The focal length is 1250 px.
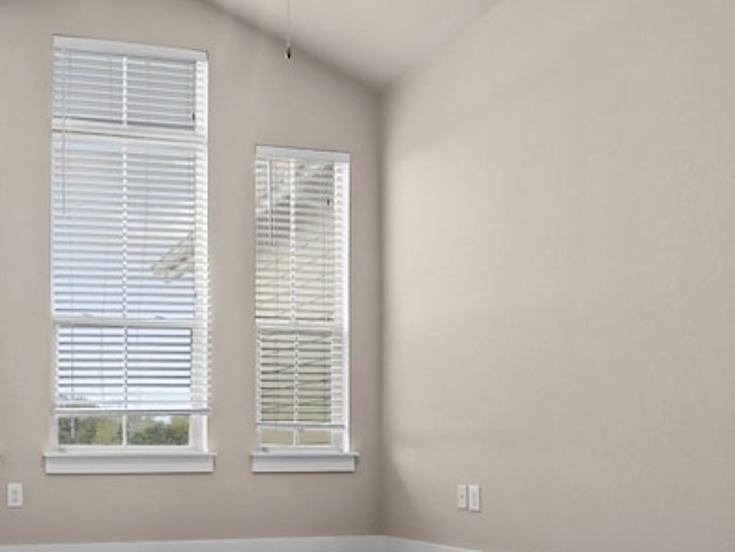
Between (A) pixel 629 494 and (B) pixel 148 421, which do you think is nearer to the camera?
(A) pixel 629 494

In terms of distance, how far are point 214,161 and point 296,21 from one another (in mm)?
835

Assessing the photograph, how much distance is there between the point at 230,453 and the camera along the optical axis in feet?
20.7

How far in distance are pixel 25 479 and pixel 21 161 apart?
154cm

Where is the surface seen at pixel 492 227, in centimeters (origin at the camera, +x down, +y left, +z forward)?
(-21, -55, 548)

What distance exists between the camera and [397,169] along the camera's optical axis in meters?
6.52

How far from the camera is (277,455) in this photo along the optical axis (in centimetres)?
637

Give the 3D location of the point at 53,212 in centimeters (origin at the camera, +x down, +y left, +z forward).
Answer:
(-31, 155, 614)

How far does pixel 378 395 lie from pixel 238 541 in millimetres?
1054

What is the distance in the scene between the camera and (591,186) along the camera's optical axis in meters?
4.76

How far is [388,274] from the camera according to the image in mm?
6586

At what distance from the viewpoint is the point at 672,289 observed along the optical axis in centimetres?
428

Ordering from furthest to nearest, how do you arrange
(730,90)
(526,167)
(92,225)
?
(92,225)
(526,167)
(730,90)

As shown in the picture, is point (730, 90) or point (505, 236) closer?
point (730, 90)

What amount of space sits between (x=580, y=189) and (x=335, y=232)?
2.12 meters

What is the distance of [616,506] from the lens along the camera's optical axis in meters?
4.55

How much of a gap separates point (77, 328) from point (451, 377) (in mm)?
1864

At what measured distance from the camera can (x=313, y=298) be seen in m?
6.60

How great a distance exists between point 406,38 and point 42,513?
2.89 metres

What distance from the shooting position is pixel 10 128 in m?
6.07

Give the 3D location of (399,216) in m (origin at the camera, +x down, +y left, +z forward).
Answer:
(-0.31, -0.17, 6.47)

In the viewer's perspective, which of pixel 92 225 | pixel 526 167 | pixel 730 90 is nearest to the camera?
pixel 730 90
